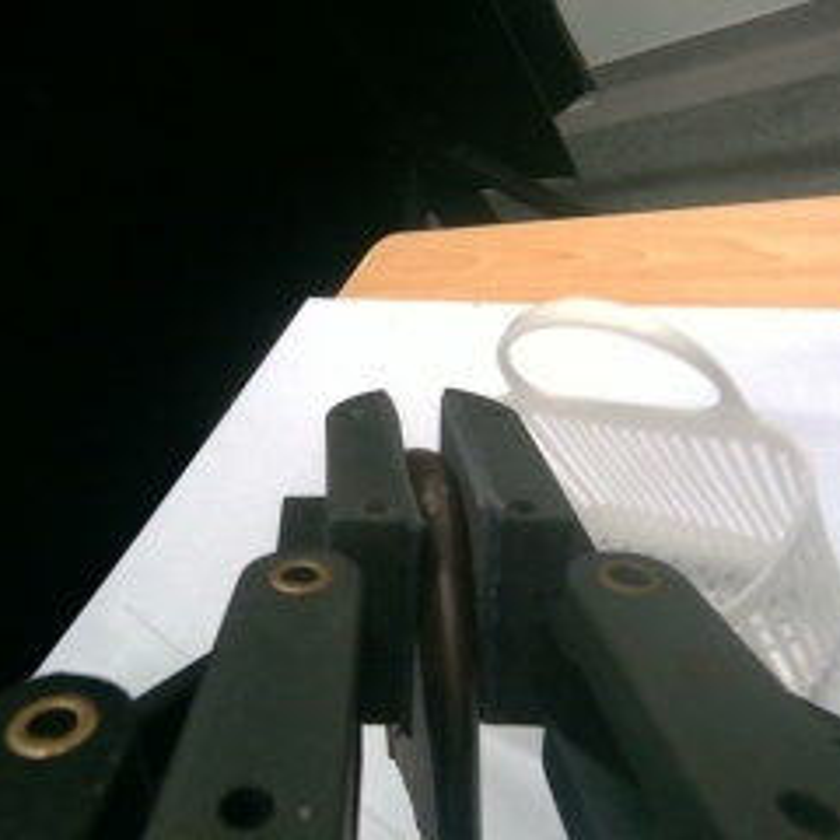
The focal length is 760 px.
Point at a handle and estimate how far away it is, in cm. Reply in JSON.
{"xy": [579, 313], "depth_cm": 24.1}
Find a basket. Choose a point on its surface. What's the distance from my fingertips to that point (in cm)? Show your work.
Where the fingertips would meet: pixel (405, 463), depth: about 11.2 cm
Basket: pixel (687, 484), depth: about 28.8 cm
Ahead = object depth - fingertip depth = 28.8 - 11.2 = 17.6 cm
Right of the fingertips: about 12.1 cm
Down from the fingertips: about 1.8 cm
Distance = sqrt(ahead^2 + right^2 + down^2) = sqrt(17.6^2 + 12.1^2 + 1.8^2) = 21.4 cm
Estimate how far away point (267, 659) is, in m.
0.06
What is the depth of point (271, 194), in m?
1.41
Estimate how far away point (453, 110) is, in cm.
148.0
